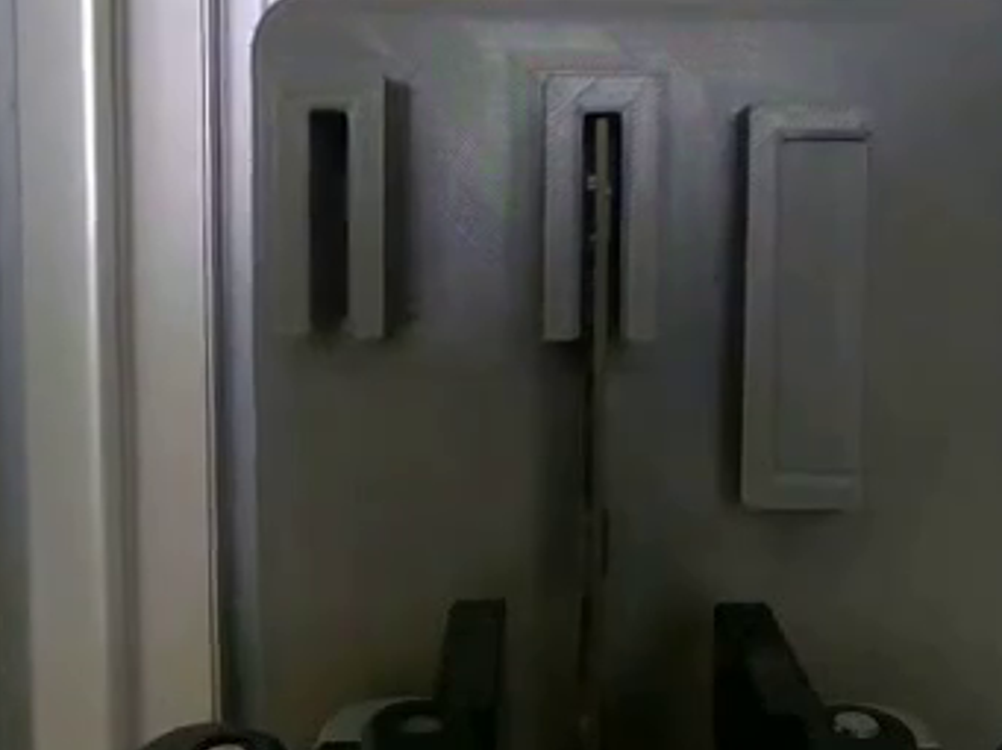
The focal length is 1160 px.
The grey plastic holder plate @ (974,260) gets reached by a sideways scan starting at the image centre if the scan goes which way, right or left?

right

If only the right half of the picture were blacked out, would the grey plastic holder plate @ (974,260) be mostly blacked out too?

yes

